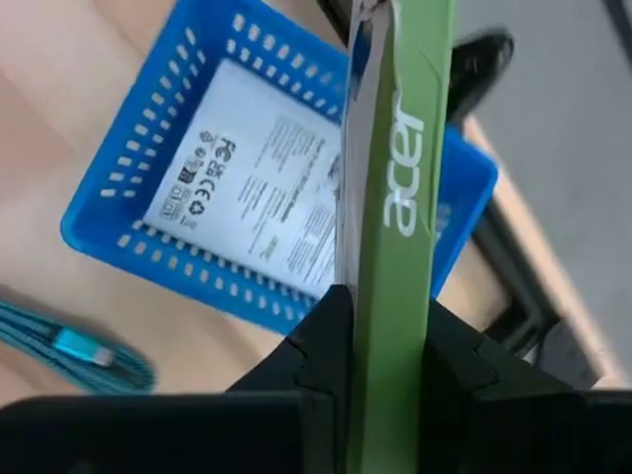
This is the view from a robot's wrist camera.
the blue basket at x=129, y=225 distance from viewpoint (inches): 7.4
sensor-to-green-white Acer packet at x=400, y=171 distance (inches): 2.9
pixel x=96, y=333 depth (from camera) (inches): 8.7
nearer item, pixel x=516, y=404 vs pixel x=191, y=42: pixel x=516, y=404
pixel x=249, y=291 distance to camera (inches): 7.8
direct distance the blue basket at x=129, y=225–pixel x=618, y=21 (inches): 52.0
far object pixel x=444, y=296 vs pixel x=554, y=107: pixel x=554, y=107
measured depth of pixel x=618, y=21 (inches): 40.9
